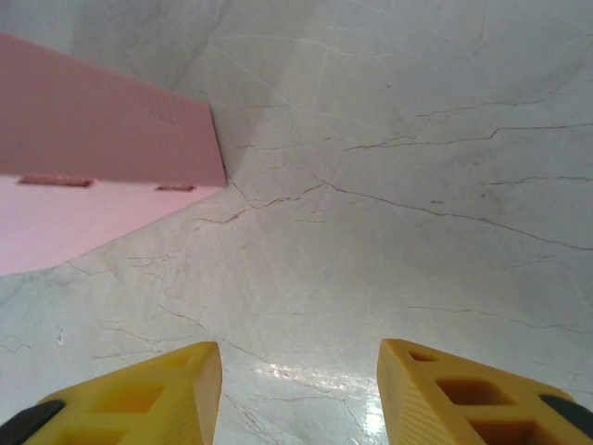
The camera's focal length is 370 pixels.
What's the depth of point (145, 328) in this frame (m)? No need to be exact. Answer in JSON.
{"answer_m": 0.19}
Figure out the depth difference between point (311, 159) and the closer point (21, 91)
Give it in m. No need to be exact. Answer in JSON.
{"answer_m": 0.05}
What's the front-to-back distance from point (18, 49) to point (440, 50), relative to the camera (m)? No need to be exact. Answer in JSON.
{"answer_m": 0.03}
